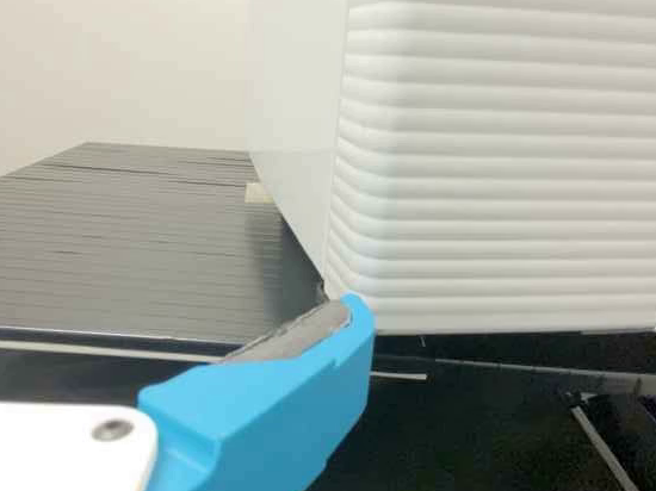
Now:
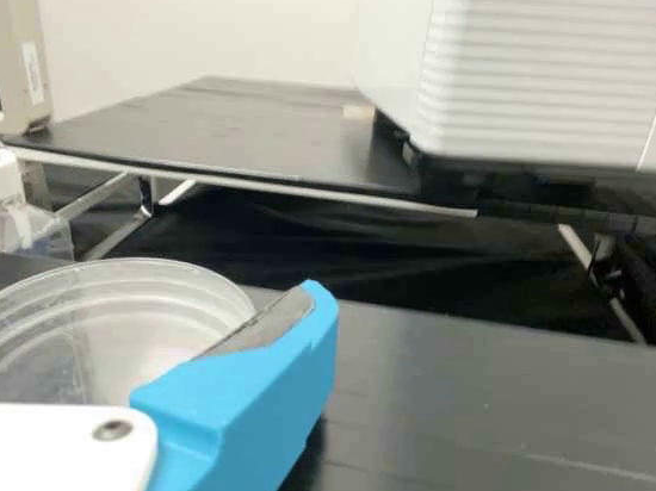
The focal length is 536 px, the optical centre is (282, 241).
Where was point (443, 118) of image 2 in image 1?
[373, 280]
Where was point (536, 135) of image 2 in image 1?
[512, 299]
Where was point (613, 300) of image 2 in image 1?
[573, 408]
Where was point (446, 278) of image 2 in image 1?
[381, 394]
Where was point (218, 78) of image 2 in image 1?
[101, 145]
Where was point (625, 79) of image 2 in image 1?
[638, 214]
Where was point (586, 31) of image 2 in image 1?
[580, 149]
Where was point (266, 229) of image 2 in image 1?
hidden
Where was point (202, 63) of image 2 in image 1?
[84, 126]
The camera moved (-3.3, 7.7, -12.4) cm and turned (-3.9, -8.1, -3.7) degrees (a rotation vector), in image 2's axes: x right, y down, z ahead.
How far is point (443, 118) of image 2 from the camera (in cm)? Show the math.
In image 1: (373, 280)
Lens distortion: small
Corrected for the turn = (373, 280) rotated by (3.9, 8.1, 3.7) degrees = (451, 253)
Parallax in y = 253 - 118 = 135 px
Pixels from centre = 253 - 241 = 12 px
Depth = (focal length * move down - pixels from centre * move ahead) / parallax = (536 * 7.7 - 12 * (-12.4)) / 135 = (4127.2 - (-148.8)) / 135 = 4276 / 135 = 31.7 cm
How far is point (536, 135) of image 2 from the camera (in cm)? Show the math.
In image 1: (512, 299)
Lens distortion: small
Corrected for the turn = (512, 299) rotated by (3.9, 8.1, 3.7) degrees = (603, 283)
Parallax in y = 283 - 135 = 148 px
Pixels from centre = 283 - 241 = 42 px
Depth = (focal length * move down - pixels from centre * move ahead) / parallax = (536 * 7.7 - 42 * (-12.4)) / 148 = (4127.2 - (-520.8)) / 148 = 4648 / 148 = 31.4 cm
